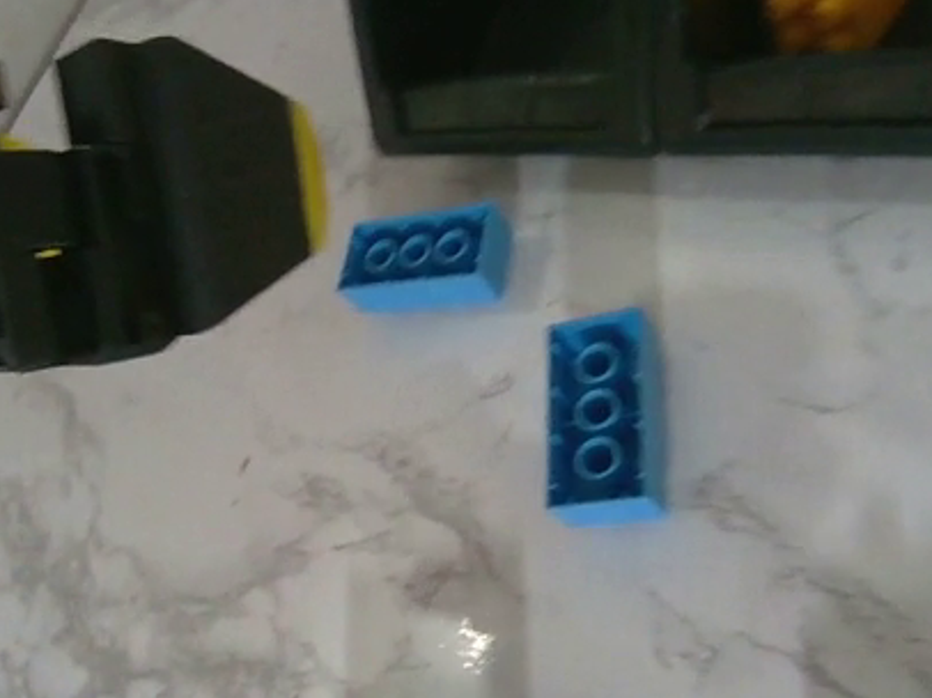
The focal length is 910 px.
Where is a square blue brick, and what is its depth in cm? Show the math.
Position in the image: (432, 258)
Edge pixels: (345, 267), (510, 252)
Size in pixels = √((510 - 345)² + (267 - 252)²) = 166 px
Physical size ≈ 6.7 cm
Depth = focal length × physical size / size in pixels = 910 × 6.7 / 166 = 36.7 cm
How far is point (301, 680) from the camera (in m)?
0.32
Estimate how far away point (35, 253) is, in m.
0.18
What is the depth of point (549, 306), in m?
0.33
